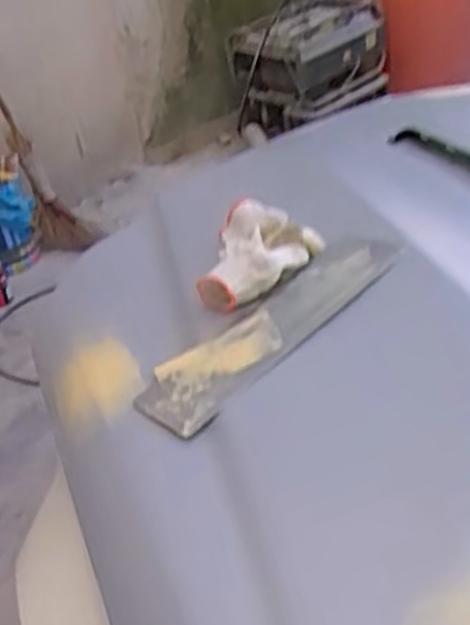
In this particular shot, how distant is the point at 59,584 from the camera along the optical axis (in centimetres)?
85.2

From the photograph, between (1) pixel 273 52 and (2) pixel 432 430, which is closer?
(2) pixel 432 430

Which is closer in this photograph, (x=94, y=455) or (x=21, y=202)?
(x=94, y=455)

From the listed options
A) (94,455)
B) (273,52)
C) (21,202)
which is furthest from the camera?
(273,52)

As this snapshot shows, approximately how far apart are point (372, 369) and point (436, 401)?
0.244 ft

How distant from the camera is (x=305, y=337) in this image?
74.8 centimetres

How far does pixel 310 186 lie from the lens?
48.99 inches

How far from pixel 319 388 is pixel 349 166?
0.577m

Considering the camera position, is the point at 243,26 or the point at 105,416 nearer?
the point at 105,416

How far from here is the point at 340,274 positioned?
2.671ft

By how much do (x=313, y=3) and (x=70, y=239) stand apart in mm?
1236

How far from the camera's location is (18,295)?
226.4 centimetres

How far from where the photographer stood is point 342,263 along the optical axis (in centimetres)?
82.0

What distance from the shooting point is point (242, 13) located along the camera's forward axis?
256.0cm

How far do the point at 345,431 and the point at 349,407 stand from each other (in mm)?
24

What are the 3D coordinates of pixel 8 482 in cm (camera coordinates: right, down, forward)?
(-53.4, 40.3, 178.4)

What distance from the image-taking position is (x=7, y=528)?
66.28 inches

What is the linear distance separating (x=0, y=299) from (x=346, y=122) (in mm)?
1384

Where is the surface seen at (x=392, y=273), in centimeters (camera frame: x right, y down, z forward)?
(16.5, -4.0, 78.2)

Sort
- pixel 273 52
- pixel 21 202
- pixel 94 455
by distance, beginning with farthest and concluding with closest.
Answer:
1. pixel 273 52
2. pixel 21 202
3. pixel 94 455

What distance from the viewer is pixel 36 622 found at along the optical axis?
83.3 cm

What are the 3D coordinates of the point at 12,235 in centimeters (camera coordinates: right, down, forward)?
(-67.7, -23.4, 233.0)

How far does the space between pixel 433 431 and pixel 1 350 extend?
1654 mm
